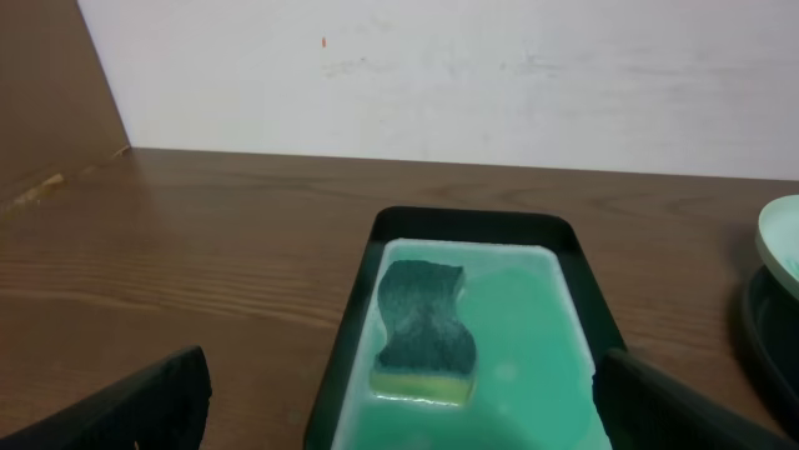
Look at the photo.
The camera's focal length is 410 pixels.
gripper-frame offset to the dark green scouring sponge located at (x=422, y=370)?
Right: 0.6 inches, then down: 5.7 inches, then forward: 5.5 inches
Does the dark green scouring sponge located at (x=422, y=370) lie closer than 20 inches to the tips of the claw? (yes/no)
Yes
